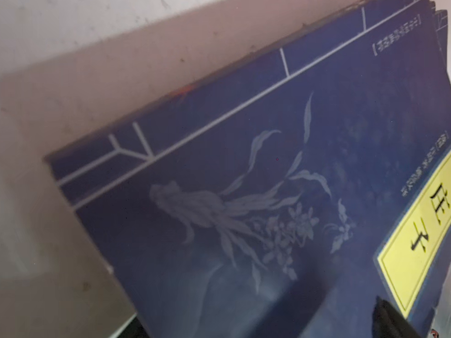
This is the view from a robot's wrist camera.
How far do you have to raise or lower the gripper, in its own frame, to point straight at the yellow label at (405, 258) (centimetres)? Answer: down: 2.0
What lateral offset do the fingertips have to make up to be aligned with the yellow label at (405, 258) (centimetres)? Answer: right: 6.5
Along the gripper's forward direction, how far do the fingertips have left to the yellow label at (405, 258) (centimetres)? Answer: 4.3
